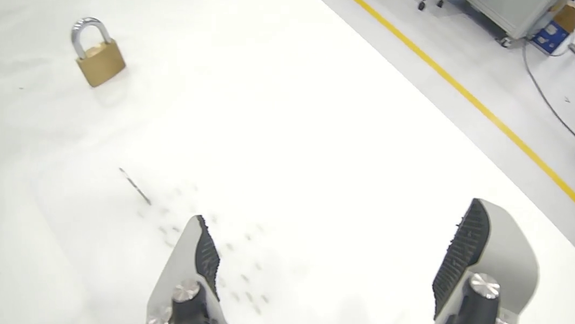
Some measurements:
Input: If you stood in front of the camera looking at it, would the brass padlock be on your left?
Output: no
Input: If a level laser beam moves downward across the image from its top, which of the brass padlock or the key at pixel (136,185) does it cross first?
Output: the brass padlock
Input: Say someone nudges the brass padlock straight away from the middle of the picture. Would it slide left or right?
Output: left
